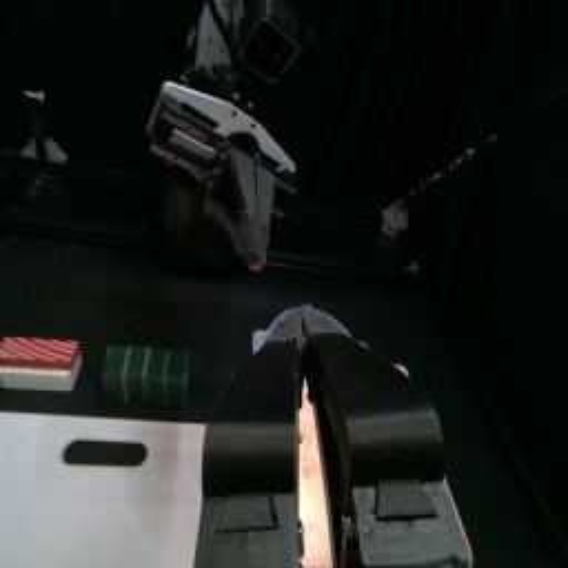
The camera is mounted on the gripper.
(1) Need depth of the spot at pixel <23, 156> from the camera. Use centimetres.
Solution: Somewhere near 67.5 centimetres.
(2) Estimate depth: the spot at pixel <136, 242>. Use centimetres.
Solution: The camera is 61.4 centimetres from the spot at pixel <136, 242>.
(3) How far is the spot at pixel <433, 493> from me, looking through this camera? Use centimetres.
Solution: Roughly 7.0 centimetres from the viewpoint.
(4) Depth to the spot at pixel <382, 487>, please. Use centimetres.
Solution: Looks like 7.1 centimetres.
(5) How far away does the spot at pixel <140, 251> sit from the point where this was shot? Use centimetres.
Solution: 61.7 centimetres or so.
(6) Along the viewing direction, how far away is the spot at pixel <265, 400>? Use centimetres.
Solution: Somewhere near 8.0 centimetres.
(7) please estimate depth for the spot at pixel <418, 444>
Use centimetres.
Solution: 7.1 centimetres, roughly.
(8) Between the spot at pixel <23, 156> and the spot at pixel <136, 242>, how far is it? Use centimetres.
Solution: Best guess: 29.0 centimetres.
